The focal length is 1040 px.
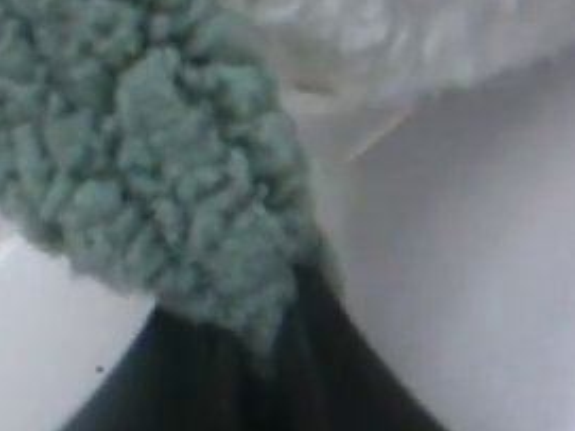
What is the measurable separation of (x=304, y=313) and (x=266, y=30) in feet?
0.09

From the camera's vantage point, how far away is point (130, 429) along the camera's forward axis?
0.266ft

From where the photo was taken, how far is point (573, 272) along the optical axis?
0.492 feet

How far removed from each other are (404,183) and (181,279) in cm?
6.8

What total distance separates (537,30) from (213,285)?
1.66 inches

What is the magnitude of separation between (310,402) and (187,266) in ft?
0.07

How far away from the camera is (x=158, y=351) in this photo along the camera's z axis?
9.5cm

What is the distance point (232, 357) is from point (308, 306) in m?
0.01

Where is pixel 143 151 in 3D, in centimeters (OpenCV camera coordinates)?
(-1.4, -0.6, 9.9)

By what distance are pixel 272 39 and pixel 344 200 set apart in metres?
0.06

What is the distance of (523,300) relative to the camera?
0.15m

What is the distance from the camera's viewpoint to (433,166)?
16.2 cm

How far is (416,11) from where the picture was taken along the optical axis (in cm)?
10.4

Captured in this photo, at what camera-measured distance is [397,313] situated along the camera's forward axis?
15.7 cm

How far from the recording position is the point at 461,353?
0.15m

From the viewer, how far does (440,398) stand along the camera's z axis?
151 millimetres

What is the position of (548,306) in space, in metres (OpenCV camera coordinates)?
(0.037, 0.013, 0.150)

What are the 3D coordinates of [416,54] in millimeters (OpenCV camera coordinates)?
(13, -17, 108)
